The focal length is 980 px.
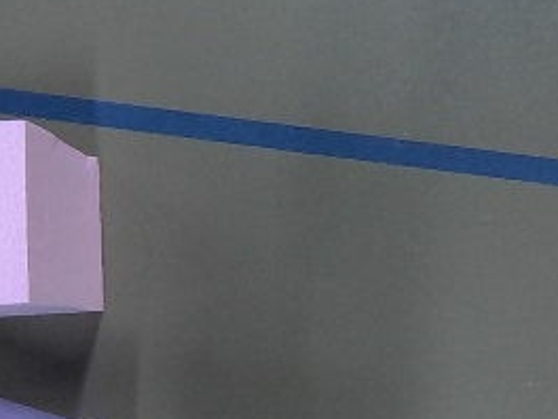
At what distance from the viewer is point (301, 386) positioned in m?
0.372

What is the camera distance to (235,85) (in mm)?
391

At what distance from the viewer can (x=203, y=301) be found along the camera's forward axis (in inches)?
15.09

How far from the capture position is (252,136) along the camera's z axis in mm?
387

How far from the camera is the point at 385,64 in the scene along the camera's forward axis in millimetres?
381

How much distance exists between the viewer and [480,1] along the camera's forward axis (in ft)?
1.236

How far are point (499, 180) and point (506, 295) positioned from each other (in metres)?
0.044

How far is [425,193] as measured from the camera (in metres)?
0.372

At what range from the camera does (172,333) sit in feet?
1.260

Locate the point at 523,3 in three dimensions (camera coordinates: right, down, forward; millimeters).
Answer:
(94, -80, 374)

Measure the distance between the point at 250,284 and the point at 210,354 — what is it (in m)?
0.031

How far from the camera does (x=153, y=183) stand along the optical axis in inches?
15.45

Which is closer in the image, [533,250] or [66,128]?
[533,250]

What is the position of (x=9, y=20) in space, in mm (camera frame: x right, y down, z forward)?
(-105, -74, 411)

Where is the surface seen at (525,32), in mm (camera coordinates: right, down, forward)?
(95, -68, 372)

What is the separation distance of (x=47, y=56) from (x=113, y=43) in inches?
1.05

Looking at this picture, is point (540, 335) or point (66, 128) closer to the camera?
point (540, 335)

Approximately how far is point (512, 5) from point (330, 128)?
8.5 cm

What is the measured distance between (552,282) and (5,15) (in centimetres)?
23.9

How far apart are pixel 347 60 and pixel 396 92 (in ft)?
0.075
